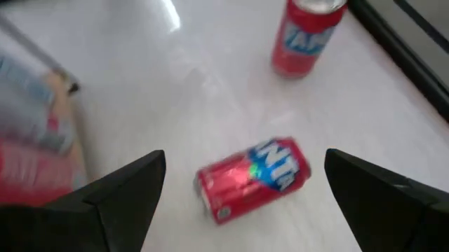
Operator: Vertical offset of the can @ (312, 17) w.r.t. gripper axis, tool frame. (Unit: mm) Reply in plain English.
Robot: On the wrist cam picture, the can @ (312, 17) is away from where the fingers aim, vertically, by 80 millimetres up.
Operator: Give the along-axis distance from the fingertip plane to the can @ (312, 17). (Unit: mm) Reply in plain English.
Robot: The axial distance from the jaws to the can @ (312, 17) is 172 millimetres.
Operator: Does the can @ (312, 17) lie on the left-hand or right-hand side of the gripper? Reply in plain English.
Robot: Aligning the TCP with the can @ (312, 17) requires a shift to the right.
